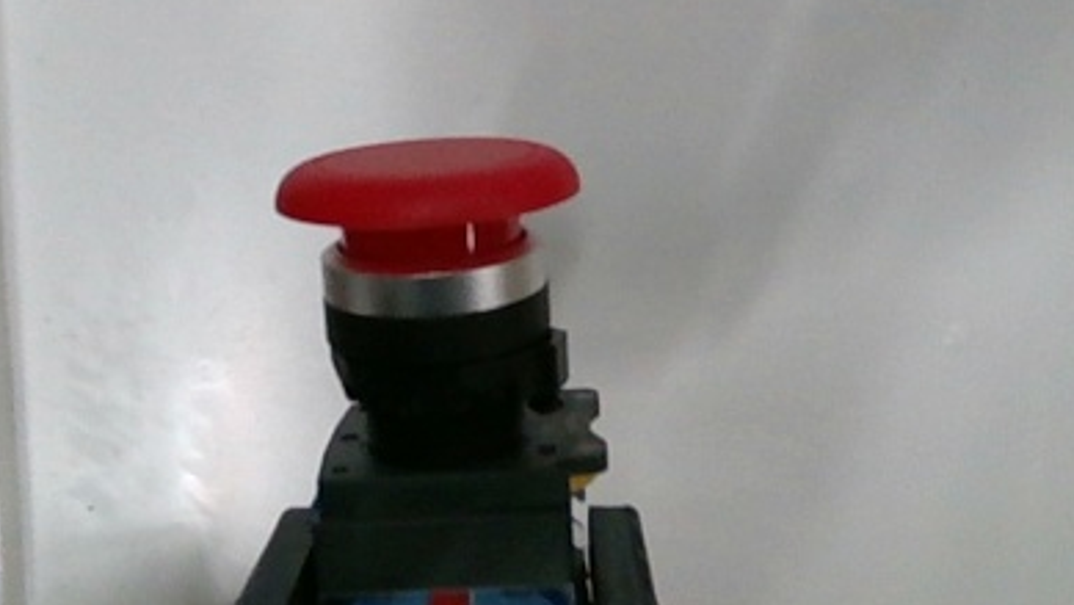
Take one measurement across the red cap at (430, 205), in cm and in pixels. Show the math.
Real span ≈ 3.5 cm
Edge pixels: (277, 205), (550, 205)
Span in pixels = 550 - 277 = 273 px
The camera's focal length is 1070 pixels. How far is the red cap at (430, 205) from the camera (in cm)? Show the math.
Distance = focal length * real span / span in pixels = 1070 * 3.5 / 273 = 13.7 cm
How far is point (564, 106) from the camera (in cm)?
22.1
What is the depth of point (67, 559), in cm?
22.9
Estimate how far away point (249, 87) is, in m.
0.221
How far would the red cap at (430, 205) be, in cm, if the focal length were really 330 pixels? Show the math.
Distance = focal length * real span / span in pixels = 330 * 3.5 / 273 = 4.2 cm
